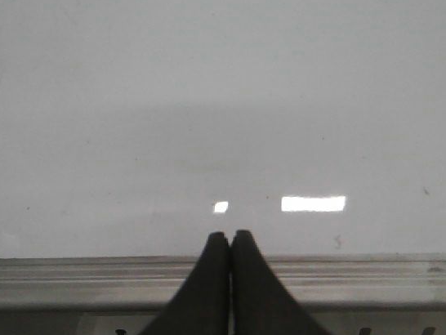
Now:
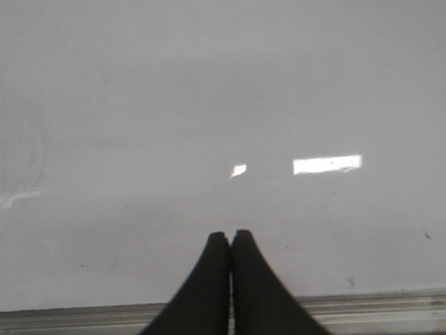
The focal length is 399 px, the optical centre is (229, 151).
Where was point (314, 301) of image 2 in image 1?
[295, 262]
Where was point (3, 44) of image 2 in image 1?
out of view
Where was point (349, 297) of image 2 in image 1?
[335, 258]
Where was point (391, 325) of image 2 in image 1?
[383, 293]
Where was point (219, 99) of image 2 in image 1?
[201, 29]
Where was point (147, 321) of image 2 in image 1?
[98, 277]
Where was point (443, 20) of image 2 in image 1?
out of view
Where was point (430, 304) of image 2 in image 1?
[427, 270]
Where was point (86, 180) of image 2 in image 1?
[42, 111]
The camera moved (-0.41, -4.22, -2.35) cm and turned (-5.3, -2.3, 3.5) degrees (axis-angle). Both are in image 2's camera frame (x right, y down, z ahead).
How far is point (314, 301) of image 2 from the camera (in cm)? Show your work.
In image 1: (295, 262)
Lens distortion: small
Corrected for the turn = (295, 262) rotated by (5.3, 2.3, -3.5) degrees = (316, 219)
Disparity in y = 219 - 301 = -82 px
Pixels from centre = 219 - 151 = 68 px
Depth = (focal length * move down - pixels from centre * move ahead) / disparity = (399 * (-4.22) - 68 * (-2.35)) / (-82) = (-1683.78 - (-159.8)) / (-82) = -1523.98 / (-82) = 18.6 cm
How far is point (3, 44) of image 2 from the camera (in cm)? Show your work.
In image 1: out of view, so can't triangulate
Estimated depth ~ 19.5 cm
